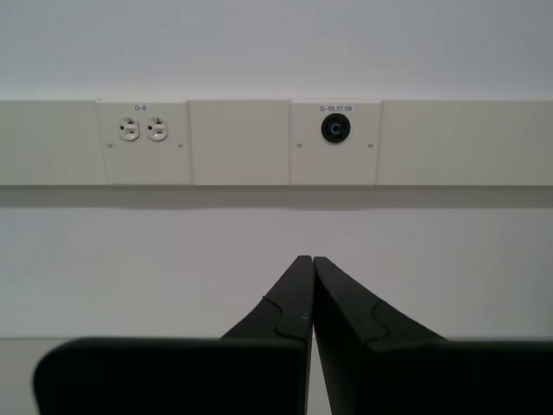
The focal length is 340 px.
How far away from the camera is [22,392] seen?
1.637ft

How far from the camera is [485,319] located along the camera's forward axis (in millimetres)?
621

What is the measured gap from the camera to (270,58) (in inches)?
18.43

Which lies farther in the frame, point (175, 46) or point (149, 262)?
point (149, 262)

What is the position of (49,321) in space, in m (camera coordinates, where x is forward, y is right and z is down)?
(0.603, -0.423, 0.202)

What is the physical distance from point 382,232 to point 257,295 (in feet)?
0.791

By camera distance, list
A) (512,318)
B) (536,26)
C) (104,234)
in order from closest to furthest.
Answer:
(536,26)
(104,234)
(512,318)

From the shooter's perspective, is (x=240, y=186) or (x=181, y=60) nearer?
(x=181, y=60)

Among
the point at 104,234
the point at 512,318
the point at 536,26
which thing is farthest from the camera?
the point at 512,318

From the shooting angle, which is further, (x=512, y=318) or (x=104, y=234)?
(x=512, y=318)

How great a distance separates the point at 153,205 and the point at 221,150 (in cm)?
15.6

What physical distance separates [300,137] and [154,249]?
308 millimetres

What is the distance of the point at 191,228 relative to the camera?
21.79 inches

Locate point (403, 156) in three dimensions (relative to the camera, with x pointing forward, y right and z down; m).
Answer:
(0.480, 0.172, -0.075)

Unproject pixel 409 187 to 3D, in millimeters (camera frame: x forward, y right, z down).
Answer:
(534, 201, -35)

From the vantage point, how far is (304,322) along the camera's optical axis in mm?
64

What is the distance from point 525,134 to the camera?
0.470 metres

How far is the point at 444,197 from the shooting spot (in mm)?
542

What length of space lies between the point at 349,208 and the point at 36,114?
18.64 inches

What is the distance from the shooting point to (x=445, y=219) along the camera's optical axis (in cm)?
55.6

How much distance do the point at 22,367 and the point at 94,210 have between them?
0.282 meters

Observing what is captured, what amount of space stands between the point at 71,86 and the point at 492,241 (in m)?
0.704

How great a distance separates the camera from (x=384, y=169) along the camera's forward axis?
48.7cm
